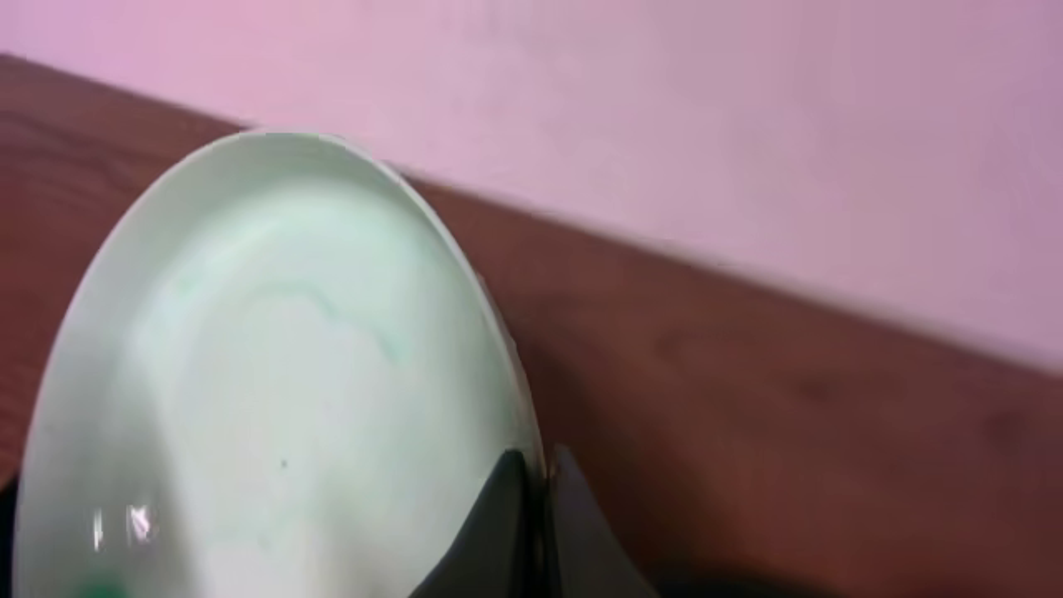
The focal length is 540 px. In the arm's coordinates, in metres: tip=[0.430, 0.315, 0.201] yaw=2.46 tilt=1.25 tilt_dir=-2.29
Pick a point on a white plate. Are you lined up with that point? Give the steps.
White plate: at (338, 367)
Spot straight below the gripper: below the picture
Gap right in the picture ≈ -0.045 m
Gap up in the picture ≈ 0.043 m
Picture right, in the arm's axes = (cos(yaw), sin(yaw)) = (cos(2.46), sin(2.46)) = (-0.777, 0.630)
Picture up, in the arm's axes = (-sin(yaw), cos(yaw)) = (-0.630, -0.777)
Move = gap right × picture right + gap up × picture up = -0.045 × (-0.777, 0.630) + 0.043 × (-0.630, -0.777) = (0.008, -0.062) m
Target = tip + move = (0.430, 0.315) + (0.008, -0.062) = (0.438, 0.253) m
Length of the move = √(0.008² + (-0.062)²) = 0.063 m
Lined up (within 0.02 m)? 0.063 ≥ 0.02, so no
